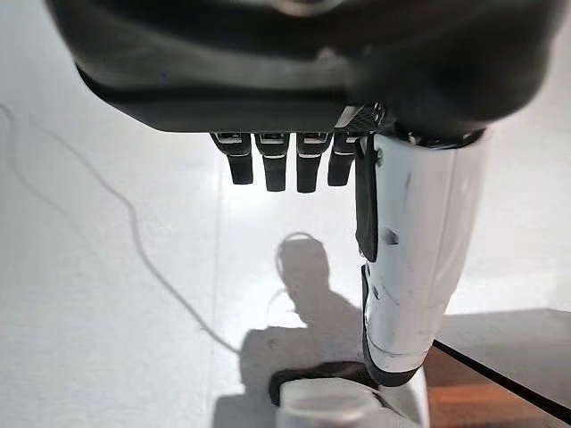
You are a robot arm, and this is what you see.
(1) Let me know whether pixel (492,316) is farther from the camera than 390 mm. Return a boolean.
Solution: true
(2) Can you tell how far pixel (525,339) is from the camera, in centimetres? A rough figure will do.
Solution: 51
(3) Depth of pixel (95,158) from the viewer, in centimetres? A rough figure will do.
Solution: 71
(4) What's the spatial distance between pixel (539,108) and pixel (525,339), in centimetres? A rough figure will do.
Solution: 49
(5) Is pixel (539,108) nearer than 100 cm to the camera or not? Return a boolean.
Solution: true
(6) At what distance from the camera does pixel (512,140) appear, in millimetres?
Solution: 621
